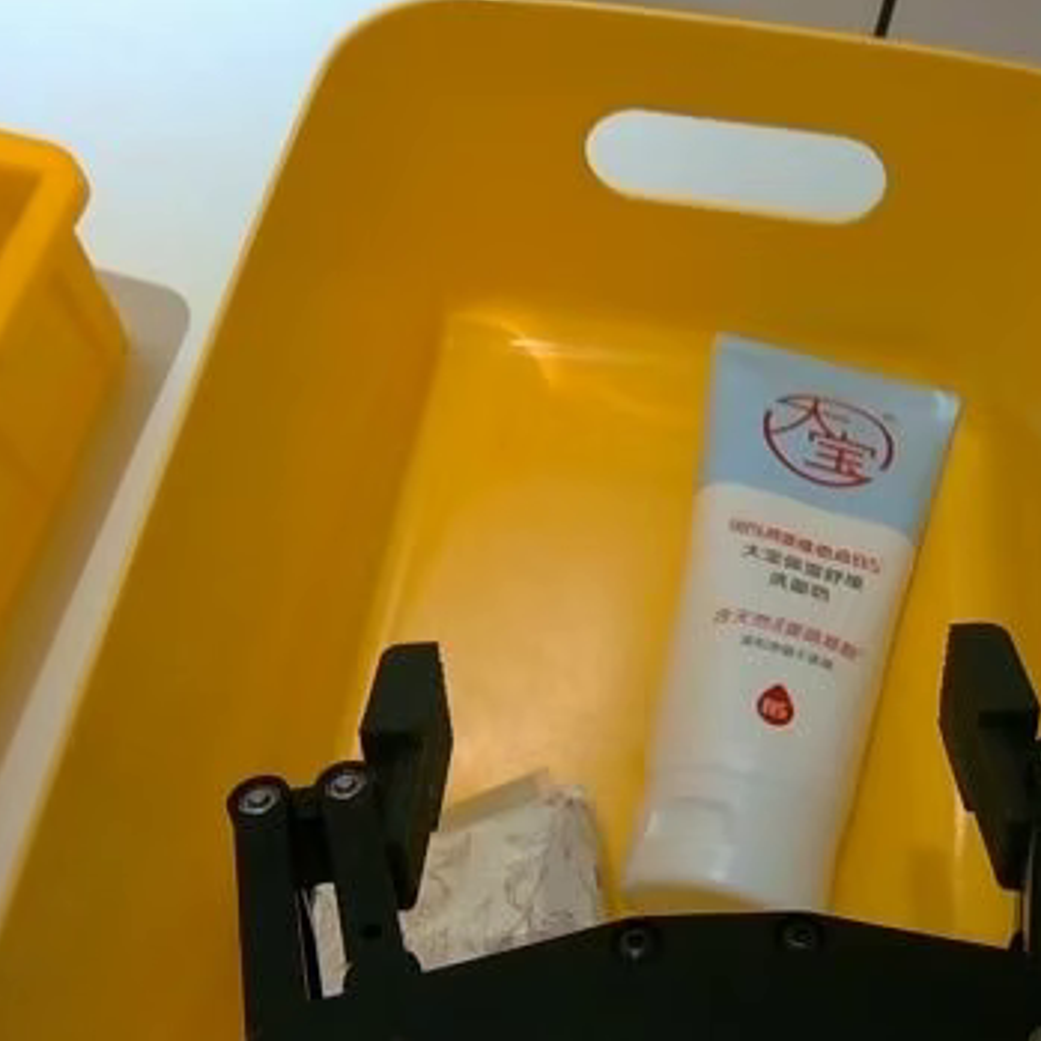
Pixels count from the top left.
**The small cream carton located at (490, 872) — depth in centimeters? Tell me briefly.**
28.7 cm from the camera.

**Sanity check: how long is the red round logo located at (830, 442) really in centimeters? Tell me briefly.**
Looks like 3.9 cm.

**Please compute the straight-line distance between the yellow basket located at (735, 34) and the red round logo located at (830, 442). I need it in centimeters. Tell me briefly.**
Straight line: 12.6 cm.

